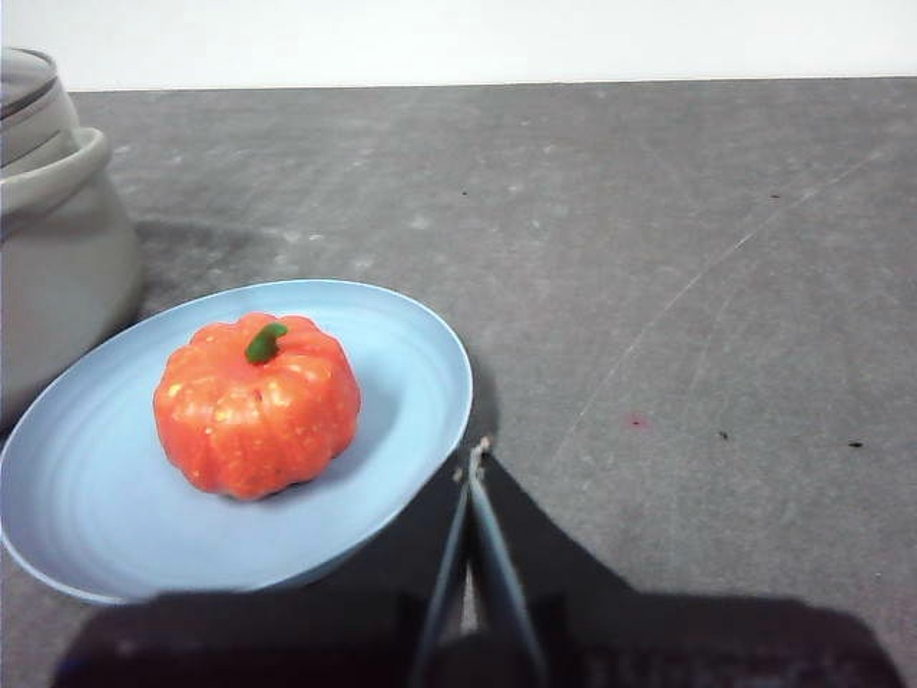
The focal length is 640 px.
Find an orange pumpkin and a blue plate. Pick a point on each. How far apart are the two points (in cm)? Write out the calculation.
Orange pumpkin: pixel (255, 402), depth ≈ 24.1 cm
Blue plate: pixel (106, 523), depth ≈ 26.4 cm
Gap across the image ≈ 8.5 cm
Depth gap = 26.4 - 24.1 = 2.3 cm
Distance = sqrt(gap across the image^2 + depth gap^2) = sqrt(8.5^2 + 2.3^2) = 8.8 cm
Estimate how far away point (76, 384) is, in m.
0.31
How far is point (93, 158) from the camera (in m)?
0.28
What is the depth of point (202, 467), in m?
0.25
